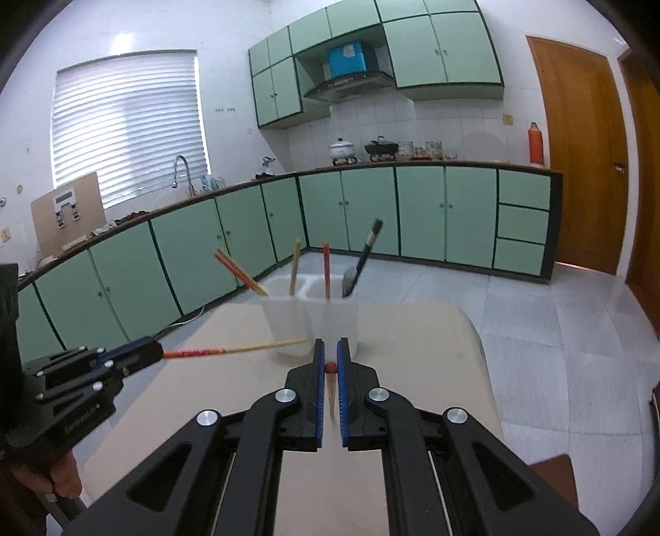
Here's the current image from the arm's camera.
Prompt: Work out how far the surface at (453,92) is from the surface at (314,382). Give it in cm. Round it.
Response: 217

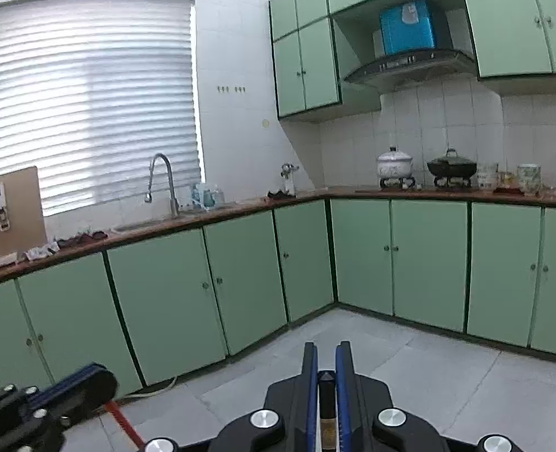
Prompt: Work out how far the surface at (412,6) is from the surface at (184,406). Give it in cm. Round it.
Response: 252

